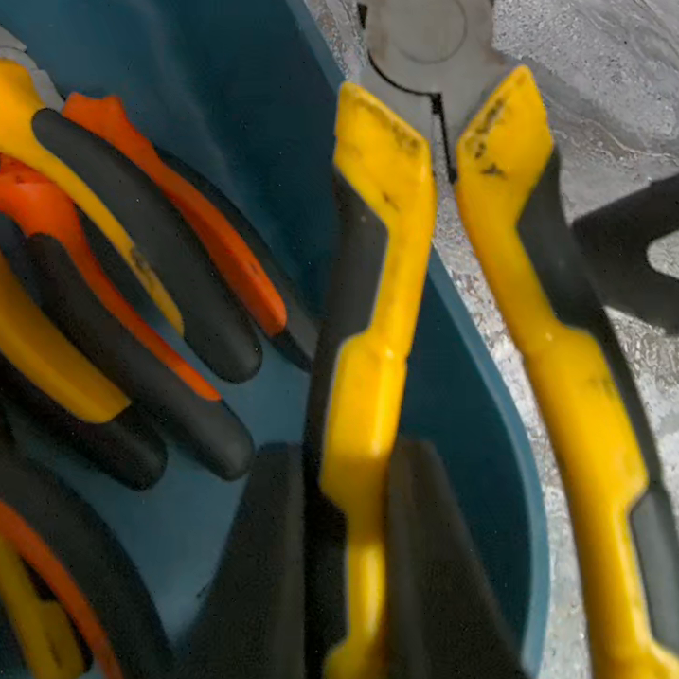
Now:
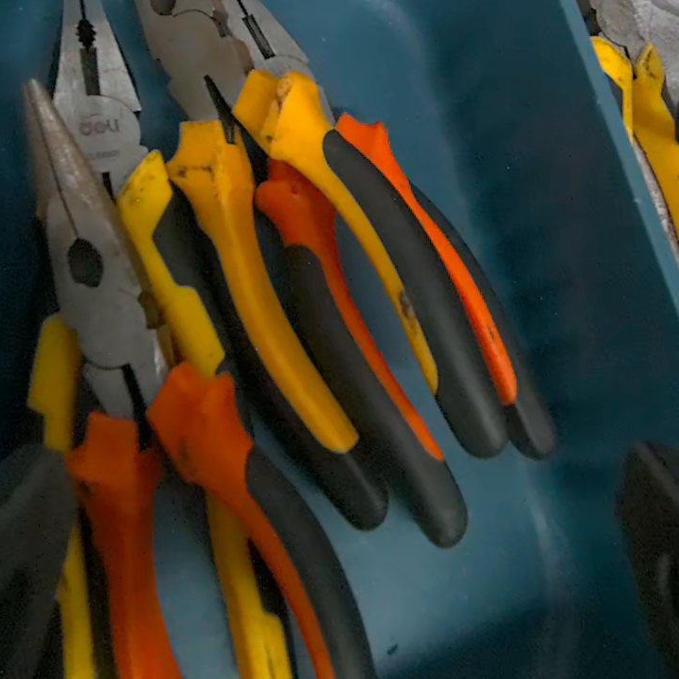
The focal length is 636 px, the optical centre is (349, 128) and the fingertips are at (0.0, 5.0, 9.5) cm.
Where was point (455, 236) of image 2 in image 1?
[207, 185]
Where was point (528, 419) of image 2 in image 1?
[301, 337]
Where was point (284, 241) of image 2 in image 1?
[25, 234]
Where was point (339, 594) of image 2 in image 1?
[111, 562]
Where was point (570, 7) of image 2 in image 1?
out of view
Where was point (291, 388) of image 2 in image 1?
[40, 375]
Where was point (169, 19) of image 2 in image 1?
out of view
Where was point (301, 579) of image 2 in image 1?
[60, 561]
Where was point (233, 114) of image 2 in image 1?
out of view
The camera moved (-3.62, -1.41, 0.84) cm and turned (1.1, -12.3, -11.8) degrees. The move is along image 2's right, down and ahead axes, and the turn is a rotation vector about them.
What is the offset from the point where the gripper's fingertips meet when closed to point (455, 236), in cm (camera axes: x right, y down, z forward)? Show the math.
Match in image 1: (207, 185)
Lens distortion: small
Corrected for the turn = (207, 185) rotated by (-1.1, 12.3, 11.8) degrees = (335, 180)
Disparity in x = 335 - 455 = -120 px
Pixels from centre = 335 - 349 = -14 px
Depth = (focal length · move right - pixels from centre · move ahead) / disparity = (636 · (-3.62) - (-14) · 0.84) / (-120) = (-2302.32 - (-11.76)) / (-120) = -2290.56 / (-120) = 19.1 cm
Right of the camera ≈ 3.2 cm
Down from the camera ≈ 3.0 cm
From the fingertips = (right, down, depth) - fingertips = (3.2, 3.0, 19.1) - (0.0, 5.0, 9.5) = (3.2, -2.0, 9.6) cm
Between the fingers? no
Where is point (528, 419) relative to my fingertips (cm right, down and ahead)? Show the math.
Match in image 1: (301, 337)
Lens distortion: small
Corrected for the turn = (301, 337) rotated by (-1.1, 12.3, 11.8) degrees = (394, 350)
Disparity in x = 394 - 528 = -134 px
Pixels from centre = 394 - 349 = 45 px
Depth = (focal length · move right - pixels from centre · move ahead) / disparity = (636 · (-3.62) - 45 · 0.84) / (-134) = (-2302.32 - 37.8) / (-134) = -2340.12 / (-134) = 17.5 cm
Right of the camera ≈ 5.0 cm
Down from the camera ≈ 7.5 cm
From the fingertips = (right, down, depth) - fingertips = (5.0, 7.5, 17.5) - (0.0, 5.0, 9.5) = (5.0, 2.5, 8.0) cm
Between the fingers? no
